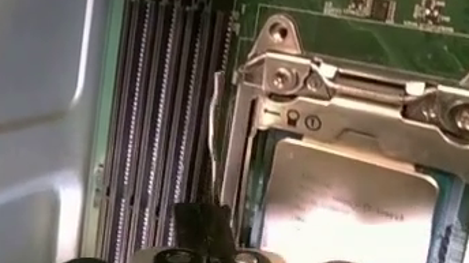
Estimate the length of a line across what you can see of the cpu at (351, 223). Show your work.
Real size ≈ 4.3 cm
Opposite edges: (264, 200), (430, 244)
Apparent size = √((430 - 264)² + (244 - 200)²) = 172 px
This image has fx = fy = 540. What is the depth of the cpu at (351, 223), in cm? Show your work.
Distance from the camera = focal length × real size / apparent size = 540 × 4.3 / 172 = 13.5 cm
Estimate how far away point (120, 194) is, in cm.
18.9
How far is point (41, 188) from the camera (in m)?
0.184
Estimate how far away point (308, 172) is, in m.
0.146
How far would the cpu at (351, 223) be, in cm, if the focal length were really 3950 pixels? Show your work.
Distance from the camera = focal length × real size / apparent size = 3950 × 4.3 / 172 = 98.8 cm
